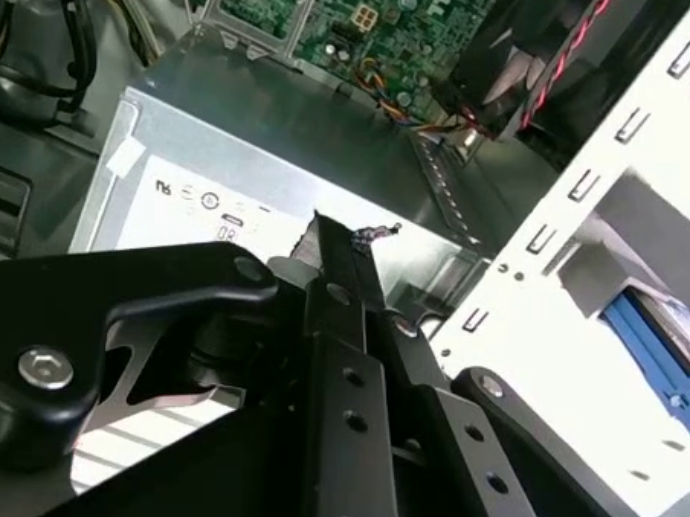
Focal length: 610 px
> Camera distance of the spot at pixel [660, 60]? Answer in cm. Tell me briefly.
Along the camera's viewing axis, the spot at pixel [660, 60] is 18.5 cm out.
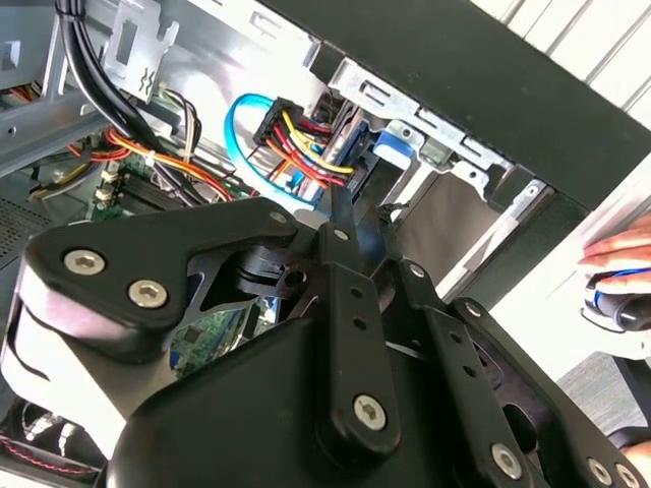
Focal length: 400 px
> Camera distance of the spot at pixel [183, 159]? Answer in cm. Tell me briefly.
Along the camera's viewing axis, the spot at pixel [183, 159] is 28.3 cm out.
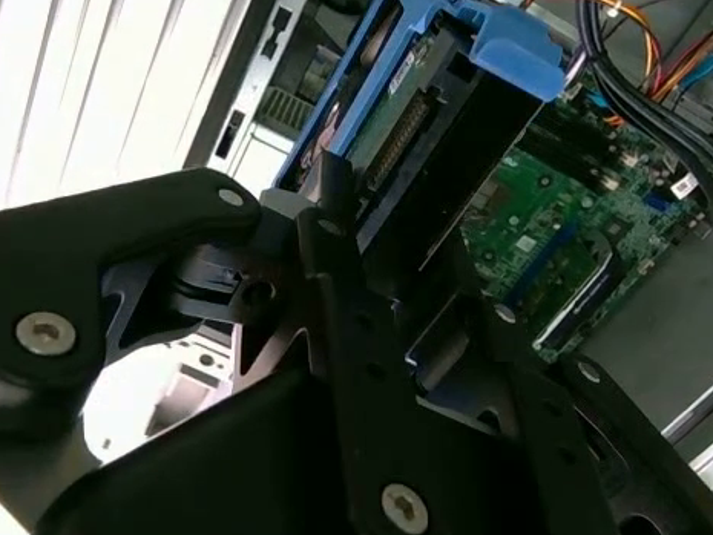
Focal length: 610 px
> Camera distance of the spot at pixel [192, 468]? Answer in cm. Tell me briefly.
Along the camera's viewing axis, the spot at pixel [192, 468] is 6.6 cm out.
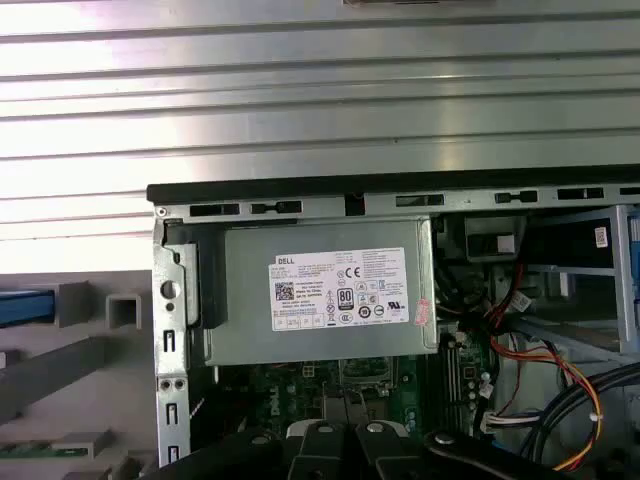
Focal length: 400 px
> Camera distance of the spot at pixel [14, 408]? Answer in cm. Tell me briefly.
Along the camera's viewing axis, the spot at pixel [14, 408] is 25.0 cm out.
